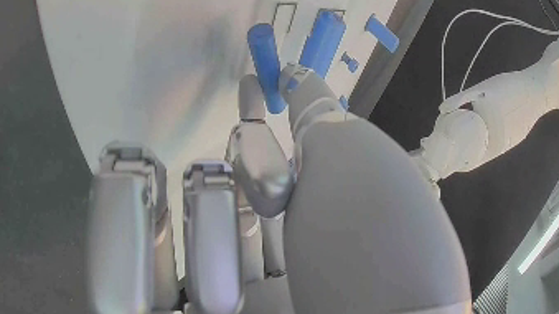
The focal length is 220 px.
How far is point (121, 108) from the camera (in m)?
0.089
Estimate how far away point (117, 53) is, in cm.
7.5
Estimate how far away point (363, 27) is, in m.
0.252
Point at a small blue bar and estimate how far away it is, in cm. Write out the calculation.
Pixel: (322, 45)
Edges: (309, 36), (337, 48)
Apparent size = √((337 − 309)² + (48 − 36)²) = 30 px
Real size ≈ 2.2 cm
Depth = focal length × real size / apparent size = 220 × 2.2 / 30 = 16.1 cm
